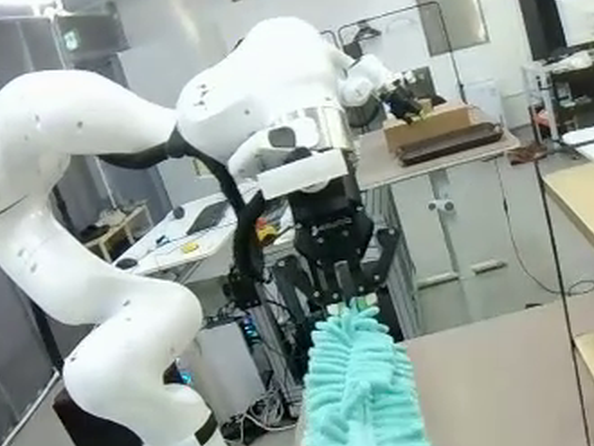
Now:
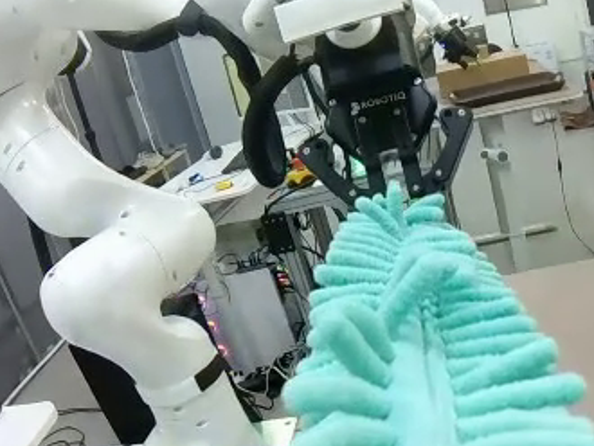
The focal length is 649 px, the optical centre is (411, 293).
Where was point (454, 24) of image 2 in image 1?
[398, 84]
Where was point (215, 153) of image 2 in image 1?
[177, 213]
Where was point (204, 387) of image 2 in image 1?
[203, 443]
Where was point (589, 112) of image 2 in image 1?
[534, 146]
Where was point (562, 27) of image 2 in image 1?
[505, 63]
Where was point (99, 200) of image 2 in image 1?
[105, 292]
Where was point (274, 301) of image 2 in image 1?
[243, 353]
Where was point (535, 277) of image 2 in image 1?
[475, 330]
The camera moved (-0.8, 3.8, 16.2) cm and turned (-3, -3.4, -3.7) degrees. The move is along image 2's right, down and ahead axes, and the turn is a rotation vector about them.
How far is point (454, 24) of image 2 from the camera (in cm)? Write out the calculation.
Same point in image 1: (398, 84)
Lens distortion: too large to triangulate
Depth ≈ 213.6 cm
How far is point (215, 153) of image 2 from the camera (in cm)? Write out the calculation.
Same point in image 1: (177, 213)
Lens distortion: too large to triangulate
Depth ≈ 300.3 cm
